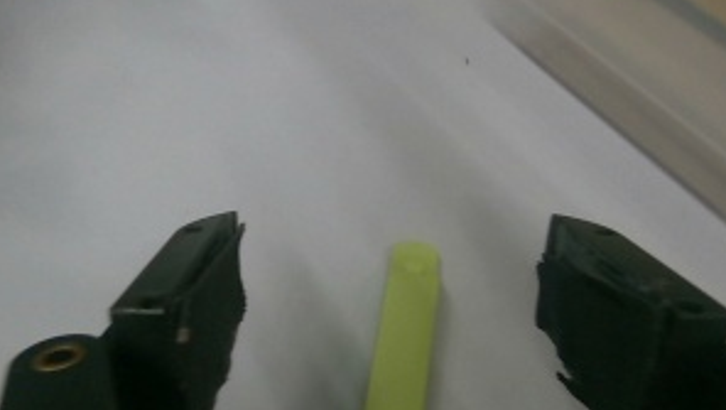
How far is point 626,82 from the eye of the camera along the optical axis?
193mm

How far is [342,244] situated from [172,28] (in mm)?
112

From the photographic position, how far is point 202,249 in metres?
0.082

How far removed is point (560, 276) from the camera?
93 mm

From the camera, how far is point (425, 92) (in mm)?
186

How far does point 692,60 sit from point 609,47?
0.029m

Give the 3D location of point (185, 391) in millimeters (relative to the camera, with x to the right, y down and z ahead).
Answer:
(-23, 24, 68)

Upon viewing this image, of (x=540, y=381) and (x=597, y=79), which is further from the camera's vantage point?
(x=597, y=79)

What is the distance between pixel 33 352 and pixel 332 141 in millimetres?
119

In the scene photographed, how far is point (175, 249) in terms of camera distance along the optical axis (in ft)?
0.269

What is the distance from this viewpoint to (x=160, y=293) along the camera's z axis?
0.068m

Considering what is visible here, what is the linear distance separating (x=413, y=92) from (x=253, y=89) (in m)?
0.055

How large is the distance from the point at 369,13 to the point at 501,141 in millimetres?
75

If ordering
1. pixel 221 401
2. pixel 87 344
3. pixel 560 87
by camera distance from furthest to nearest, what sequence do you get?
pixel 560 87 → pixel 221 401 → pixel 87 344

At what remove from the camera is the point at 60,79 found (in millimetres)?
182

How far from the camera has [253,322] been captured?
137 millimetres

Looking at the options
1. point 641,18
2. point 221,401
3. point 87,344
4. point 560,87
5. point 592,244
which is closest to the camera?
point 87,344

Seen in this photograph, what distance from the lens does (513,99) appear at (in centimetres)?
18.6

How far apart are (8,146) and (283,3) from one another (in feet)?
0.362

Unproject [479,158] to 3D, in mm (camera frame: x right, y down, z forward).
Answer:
(36, -15, 171)

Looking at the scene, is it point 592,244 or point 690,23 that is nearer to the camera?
point 592,244

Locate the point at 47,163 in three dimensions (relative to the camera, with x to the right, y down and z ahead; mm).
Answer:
(-99, -13, 162)
